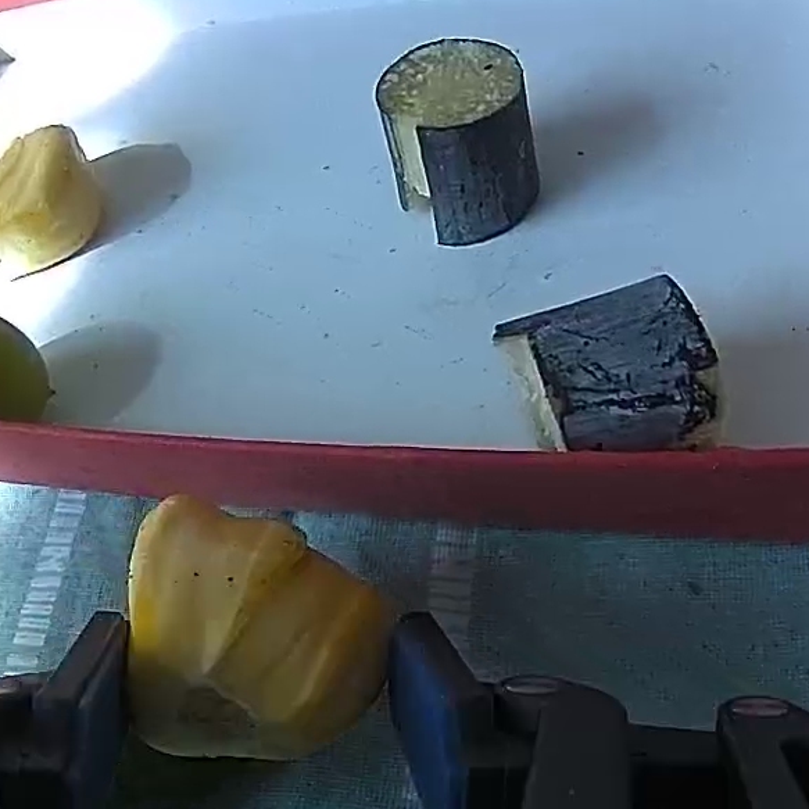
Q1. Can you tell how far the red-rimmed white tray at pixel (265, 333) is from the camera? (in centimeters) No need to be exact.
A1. 24cm

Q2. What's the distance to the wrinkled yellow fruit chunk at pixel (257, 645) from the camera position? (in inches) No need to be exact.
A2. 5in

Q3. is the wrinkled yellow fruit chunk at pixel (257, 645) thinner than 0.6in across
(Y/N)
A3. N

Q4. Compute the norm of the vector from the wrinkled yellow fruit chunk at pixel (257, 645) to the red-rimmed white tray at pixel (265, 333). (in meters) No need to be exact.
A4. 0.13m

